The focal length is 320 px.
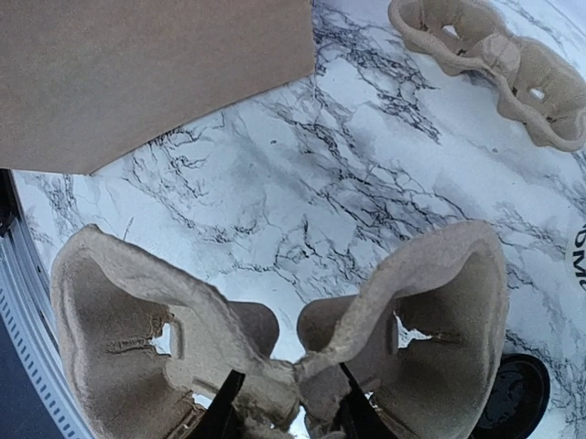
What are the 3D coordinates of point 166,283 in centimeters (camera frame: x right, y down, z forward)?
(-3.1, 1.7, 7.6)

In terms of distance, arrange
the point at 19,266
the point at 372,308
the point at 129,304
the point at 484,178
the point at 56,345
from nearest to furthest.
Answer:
the point at 372,308 < the point at 129,304 < the point at 484,178 < the point at 56,345 < the point at 19,266

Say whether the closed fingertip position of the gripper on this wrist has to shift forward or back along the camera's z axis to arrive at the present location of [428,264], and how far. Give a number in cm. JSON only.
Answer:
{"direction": "back", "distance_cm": 2.0}

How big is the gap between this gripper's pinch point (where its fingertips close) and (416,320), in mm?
60

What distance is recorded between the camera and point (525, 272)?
0.213 m

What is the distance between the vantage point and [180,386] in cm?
12.1

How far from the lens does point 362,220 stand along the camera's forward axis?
24.3 centimetres

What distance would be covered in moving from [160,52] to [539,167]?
32.2 cm

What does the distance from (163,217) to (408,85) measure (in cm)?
25.4

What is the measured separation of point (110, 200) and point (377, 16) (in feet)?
1.101

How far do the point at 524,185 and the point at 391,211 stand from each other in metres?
0.132

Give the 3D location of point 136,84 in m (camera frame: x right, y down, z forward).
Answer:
(-0.099, -0.088, 0.183)

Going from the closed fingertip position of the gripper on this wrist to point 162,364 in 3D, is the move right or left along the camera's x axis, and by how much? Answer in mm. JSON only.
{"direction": "left", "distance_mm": 55}

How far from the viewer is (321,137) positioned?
261mm

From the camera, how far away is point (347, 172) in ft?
0.827

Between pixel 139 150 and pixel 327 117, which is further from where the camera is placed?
pixel 139 150

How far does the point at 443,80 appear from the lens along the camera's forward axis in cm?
25.4

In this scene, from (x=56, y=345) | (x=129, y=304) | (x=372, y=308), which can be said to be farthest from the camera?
(x=56, y=345)

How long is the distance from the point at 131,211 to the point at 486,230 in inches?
11.23

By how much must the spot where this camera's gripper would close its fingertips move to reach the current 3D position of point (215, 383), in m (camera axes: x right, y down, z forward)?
(-0.029, 0.016, 0.020)

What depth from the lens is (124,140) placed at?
25.5cm

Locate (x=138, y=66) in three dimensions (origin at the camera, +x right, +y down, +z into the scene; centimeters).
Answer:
(-8.9, -9.2, 16.3)

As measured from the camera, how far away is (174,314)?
0.115m

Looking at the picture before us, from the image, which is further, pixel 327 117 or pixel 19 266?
pixel 19 266

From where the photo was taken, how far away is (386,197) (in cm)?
24.4

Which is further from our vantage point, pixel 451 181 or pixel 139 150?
pixel 139 150

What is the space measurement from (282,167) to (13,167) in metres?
0.229
